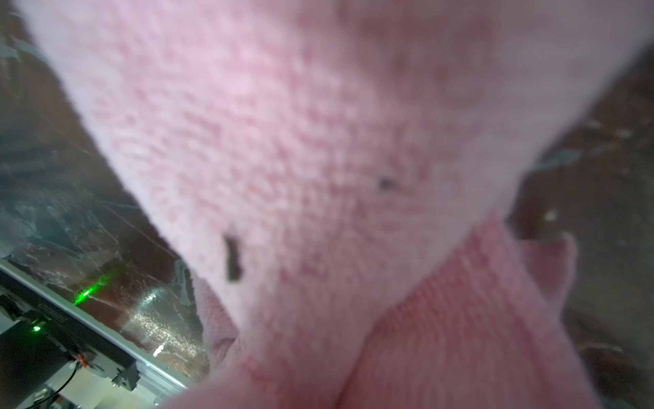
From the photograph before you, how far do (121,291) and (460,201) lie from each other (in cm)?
22.4

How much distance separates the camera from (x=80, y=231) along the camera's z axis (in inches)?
5.76

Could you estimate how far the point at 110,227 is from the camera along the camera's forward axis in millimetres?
131

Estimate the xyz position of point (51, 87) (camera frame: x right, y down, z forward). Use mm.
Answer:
(-111, -43, 93)

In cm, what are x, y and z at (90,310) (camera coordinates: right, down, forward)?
(-22.2, 9.8, 21.9)

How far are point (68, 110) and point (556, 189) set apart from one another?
174mm

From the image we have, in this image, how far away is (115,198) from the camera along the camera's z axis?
0.380 ft

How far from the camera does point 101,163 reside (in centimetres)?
10.6

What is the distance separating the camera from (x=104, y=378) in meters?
0.269

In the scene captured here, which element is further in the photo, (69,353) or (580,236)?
(69,353)

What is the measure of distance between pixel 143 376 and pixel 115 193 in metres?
0.252

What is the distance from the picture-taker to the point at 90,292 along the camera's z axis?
7.56 inches

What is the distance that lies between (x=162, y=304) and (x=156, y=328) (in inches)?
1.64

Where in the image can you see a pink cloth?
[318,159]

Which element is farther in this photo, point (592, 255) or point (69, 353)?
point (69, 353)

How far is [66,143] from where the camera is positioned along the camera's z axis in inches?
4.24

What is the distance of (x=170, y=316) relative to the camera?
0.525ft
